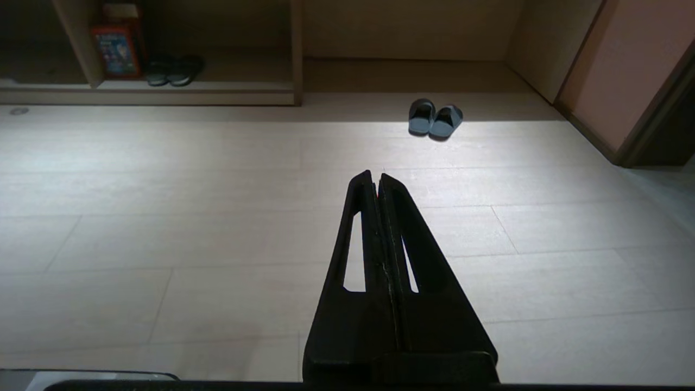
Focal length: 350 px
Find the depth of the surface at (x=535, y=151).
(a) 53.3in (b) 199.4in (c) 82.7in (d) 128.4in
(a) 53.3in

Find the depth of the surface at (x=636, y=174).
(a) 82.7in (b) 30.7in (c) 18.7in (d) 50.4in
(d) 50.4in

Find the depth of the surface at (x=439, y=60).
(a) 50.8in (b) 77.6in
(b) 77.6in

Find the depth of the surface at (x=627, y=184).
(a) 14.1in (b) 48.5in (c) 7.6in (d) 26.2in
(b) 48.5in

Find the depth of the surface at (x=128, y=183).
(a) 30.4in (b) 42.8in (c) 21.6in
(b) 42.8in

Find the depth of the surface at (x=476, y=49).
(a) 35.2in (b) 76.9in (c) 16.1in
(b) 76.9in

